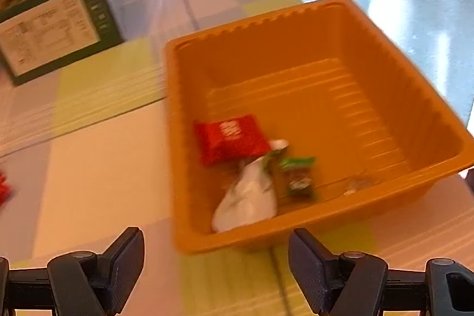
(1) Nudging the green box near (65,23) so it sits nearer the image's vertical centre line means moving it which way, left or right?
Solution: Right
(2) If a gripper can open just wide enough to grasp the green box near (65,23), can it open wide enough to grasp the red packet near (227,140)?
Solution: Yes
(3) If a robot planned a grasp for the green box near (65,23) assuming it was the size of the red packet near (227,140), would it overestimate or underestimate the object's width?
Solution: Underestimate
